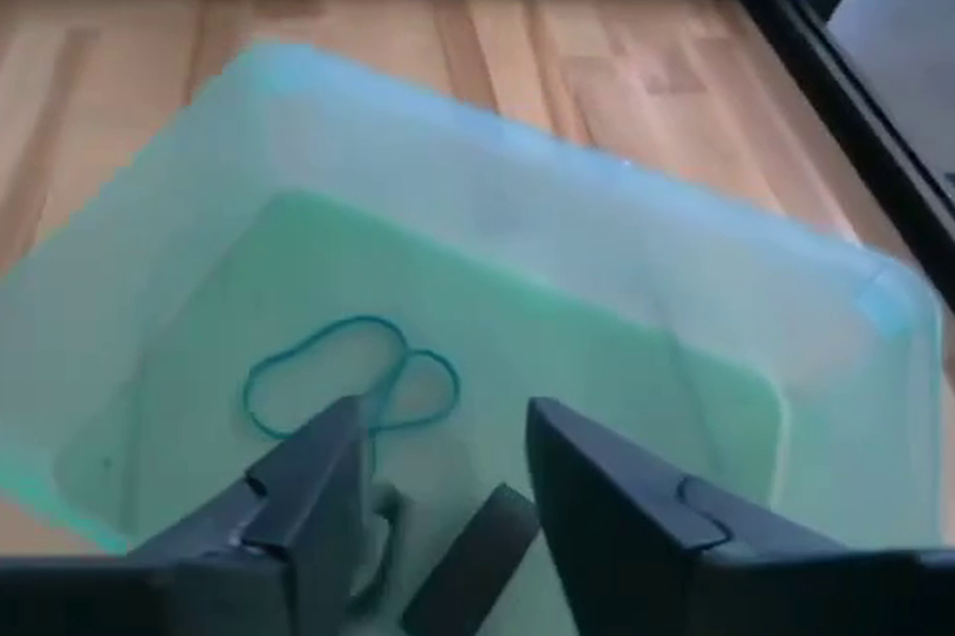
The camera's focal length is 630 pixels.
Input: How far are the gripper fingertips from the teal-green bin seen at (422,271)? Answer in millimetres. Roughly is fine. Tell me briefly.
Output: Something like 167 mm.
